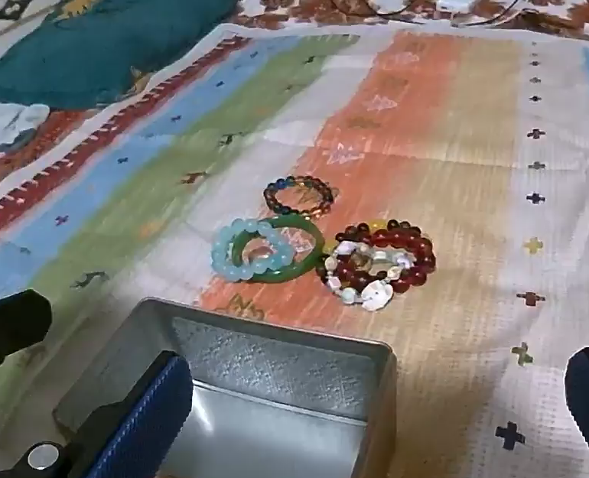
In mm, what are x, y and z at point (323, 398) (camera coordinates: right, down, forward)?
(13, 83, 238)

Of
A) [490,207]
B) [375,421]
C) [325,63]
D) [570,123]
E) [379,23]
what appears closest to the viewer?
[375,421]

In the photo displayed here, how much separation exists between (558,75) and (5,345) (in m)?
0.68

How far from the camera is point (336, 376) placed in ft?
0.73

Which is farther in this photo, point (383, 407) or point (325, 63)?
point (325, 63)

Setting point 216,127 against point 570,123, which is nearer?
point 570,123

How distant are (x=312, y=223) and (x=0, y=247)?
34.5cm

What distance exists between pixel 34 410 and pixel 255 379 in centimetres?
16.8

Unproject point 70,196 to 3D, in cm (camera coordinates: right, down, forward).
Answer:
(-26.5, -4.7, 50.6)

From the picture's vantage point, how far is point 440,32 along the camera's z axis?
2.387 ft

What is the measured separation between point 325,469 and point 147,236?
270 millimetres

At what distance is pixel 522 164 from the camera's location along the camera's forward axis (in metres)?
0.40

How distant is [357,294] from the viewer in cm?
31.2

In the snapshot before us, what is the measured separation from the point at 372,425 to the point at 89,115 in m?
0.70

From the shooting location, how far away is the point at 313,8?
37.03 inches

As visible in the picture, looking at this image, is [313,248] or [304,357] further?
[313,248]

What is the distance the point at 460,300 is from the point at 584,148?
0.25 meters

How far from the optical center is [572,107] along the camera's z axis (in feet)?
1.56

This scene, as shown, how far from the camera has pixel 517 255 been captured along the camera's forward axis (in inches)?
12.49

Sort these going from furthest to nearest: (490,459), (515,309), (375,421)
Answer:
1. (515,309)
2. (490,459)
3. (375,421)

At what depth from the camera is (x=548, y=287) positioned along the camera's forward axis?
285mm

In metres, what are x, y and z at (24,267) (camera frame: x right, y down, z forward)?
(-0.271, 0.028, 0.412)

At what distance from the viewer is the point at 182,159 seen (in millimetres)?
523
